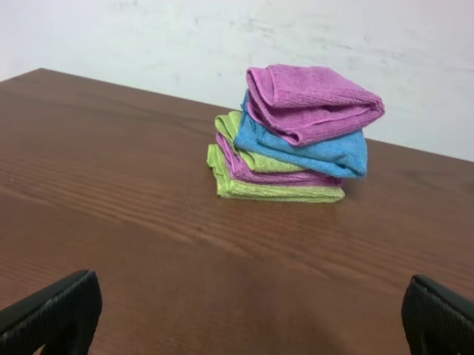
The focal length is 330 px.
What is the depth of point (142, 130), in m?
0.513
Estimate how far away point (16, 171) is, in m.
0.388
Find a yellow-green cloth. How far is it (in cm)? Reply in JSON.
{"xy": [234, 188], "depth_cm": 38.9}
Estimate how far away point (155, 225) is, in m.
0.347
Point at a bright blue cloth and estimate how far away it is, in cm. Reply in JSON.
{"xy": [334, 157], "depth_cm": 36.8}
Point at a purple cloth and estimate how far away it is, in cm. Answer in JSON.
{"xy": [311, 106], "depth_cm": 36.4}
